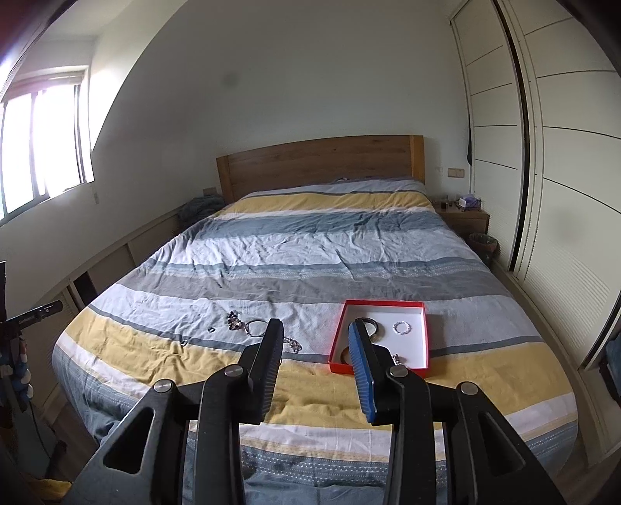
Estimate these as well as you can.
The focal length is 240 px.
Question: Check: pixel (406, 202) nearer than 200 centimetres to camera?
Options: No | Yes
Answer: Yes

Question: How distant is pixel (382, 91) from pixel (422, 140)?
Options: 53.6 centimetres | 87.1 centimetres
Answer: 53.6 centimetres

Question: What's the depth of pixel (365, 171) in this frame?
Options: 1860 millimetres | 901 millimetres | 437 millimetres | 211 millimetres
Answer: 1860 millimetres

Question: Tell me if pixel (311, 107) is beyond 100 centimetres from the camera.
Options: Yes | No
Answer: Yes

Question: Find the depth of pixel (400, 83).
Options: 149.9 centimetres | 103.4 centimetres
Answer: 149.9 centimetres

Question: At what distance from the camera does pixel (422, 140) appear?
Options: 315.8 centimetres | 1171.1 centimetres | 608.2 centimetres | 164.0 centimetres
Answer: 164.0 centimetres

